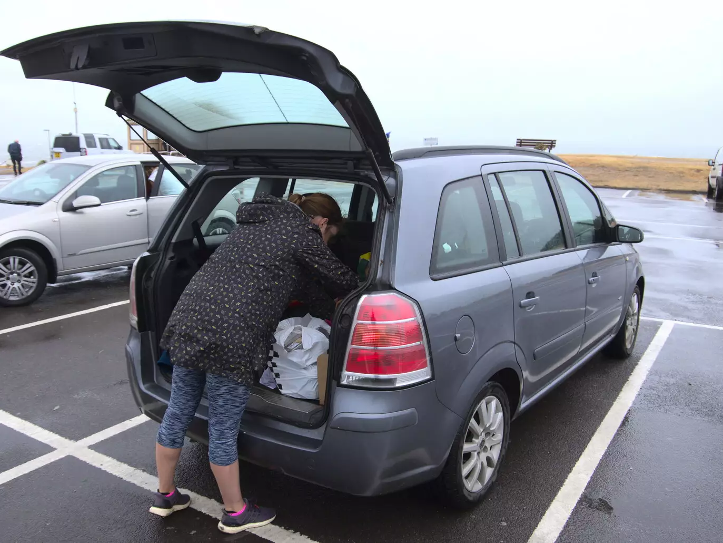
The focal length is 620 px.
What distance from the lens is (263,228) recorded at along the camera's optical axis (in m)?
2.74

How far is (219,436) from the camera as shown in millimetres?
2724

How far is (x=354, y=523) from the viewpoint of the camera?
2943mm

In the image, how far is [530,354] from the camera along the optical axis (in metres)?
3.33

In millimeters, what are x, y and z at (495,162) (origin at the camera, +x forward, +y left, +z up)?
(3392, -736, 602)

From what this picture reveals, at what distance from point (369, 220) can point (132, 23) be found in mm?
2268

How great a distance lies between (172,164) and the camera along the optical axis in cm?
756

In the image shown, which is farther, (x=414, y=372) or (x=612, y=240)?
(x=612, y=240)

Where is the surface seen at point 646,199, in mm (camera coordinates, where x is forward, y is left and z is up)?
(21407, -9886, 2513)

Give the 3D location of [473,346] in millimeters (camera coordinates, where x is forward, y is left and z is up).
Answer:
(2807, -509, -340)

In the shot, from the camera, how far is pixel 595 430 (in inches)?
158

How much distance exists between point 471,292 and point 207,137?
5.51ft

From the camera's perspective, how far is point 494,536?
2866mm

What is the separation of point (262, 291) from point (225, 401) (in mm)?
514

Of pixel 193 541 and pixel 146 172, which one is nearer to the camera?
pixel 193 541

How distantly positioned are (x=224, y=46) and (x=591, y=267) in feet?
9.50

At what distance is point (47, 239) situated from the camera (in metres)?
6.78

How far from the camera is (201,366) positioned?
8.47ft

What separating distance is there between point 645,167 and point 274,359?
39.8m

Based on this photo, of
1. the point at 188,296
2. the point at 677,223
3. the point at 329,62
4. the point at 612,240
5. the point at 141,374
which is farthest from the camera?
the point at 677,223

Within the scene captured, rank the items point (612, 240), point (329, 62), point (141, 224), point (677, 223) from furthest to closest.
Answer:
1. point (677, 223)
2. point (141, 224)
3. point (612, 240)
4. point (329, 62)

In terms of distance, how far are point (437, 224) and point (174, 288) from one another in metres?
1.58

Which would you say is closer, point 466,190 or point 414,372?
point 414,372
